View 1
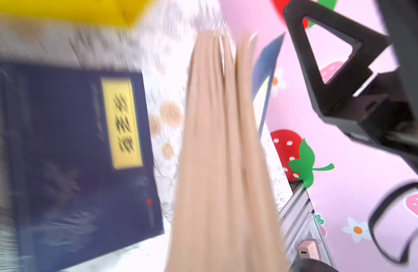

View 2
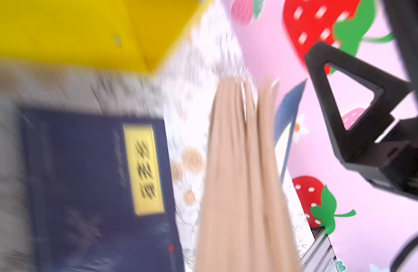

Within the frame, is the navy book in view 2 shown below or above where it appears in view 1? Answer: Below
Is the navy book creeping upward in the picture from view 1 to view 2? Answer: No
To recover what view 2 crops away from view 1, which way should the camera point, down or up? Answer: Down
